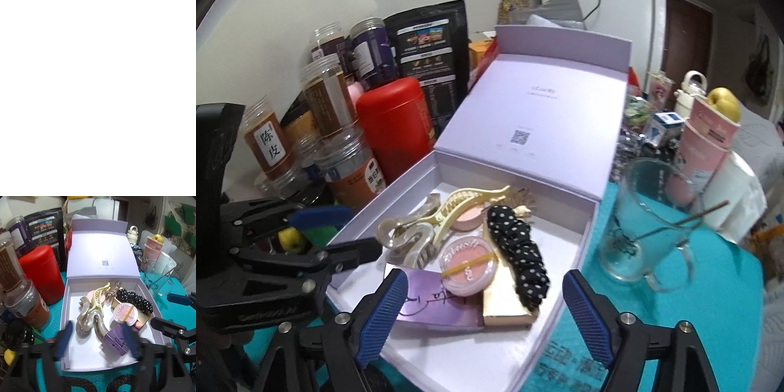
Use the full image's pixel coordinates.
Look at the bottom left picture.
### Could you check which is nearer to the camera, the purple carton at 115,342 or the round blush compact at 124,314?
Looks like the purple carton.

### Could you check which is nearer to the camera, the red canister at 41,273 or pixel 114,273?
Looks like the red canister at 41,273.

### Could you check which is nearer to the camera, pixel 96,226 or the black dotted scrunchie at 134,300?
Looks like the black dotted scrunchie at 134,300.

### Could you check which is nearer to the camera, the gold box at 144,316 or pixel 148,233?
Looks like the gold box at 144,316.

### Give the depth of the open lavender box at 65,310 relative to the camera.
The camera is 19.4 cm from the open lavender box at 65,310.

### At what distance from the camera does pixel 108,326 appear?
I'd estimate 21.2 cm.

